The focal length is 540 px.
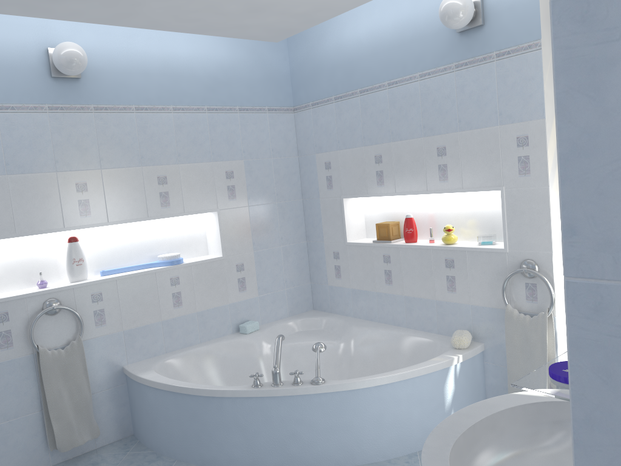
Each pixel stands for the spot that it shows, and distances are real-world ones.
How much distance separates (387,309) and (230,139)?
1.61 meters

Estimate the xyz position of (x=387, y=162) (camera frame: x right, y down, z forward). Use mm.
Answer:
(501, -454, 3482)

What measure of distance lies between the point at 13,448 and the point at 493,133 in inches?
123

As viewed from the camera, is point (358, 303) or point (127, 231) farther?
point (358, 303)

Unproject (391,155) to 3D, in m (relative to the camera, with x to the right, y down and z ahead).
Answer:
(0.52, -0.50, 3.45)

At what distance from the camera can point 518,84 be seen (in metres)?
2.73

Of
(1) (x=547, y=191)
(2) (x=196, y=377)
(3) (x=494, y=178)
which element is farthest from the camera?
(2) (x=196, y=377)

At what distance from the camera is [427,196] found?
138 inches

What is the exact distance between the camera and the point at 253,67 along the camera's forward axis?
154 inches

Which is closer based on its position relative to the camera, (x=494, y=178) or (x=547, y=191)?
(x=547, y=191)

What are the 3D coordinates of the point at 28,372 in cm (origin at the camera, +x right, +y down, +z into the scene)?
(-158, 78, 300)

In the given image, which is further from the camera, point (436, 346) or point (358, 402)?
point (436, 346)

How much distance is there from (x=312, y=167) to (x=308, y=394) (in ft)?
6.15

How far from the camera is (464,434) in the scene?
132 cm

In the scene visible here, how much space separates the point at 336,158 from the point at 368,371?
4.88 ft

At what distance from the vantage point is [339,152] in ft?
12.5

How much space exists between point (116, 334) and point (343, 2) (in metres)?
2.34

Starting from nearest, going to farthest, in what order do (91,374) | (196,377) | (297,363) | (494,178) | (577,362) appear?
(577,362), (494,178), (91,374), (196,377), (297,363)

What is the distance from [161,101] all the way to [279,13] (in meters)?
1.01

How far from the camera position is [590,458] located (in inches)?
26.3

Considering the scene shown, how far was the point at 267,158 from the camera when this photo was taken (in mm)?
4004

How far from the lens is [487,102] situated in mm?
2879

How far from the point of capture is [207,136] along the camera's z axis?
3684 mm
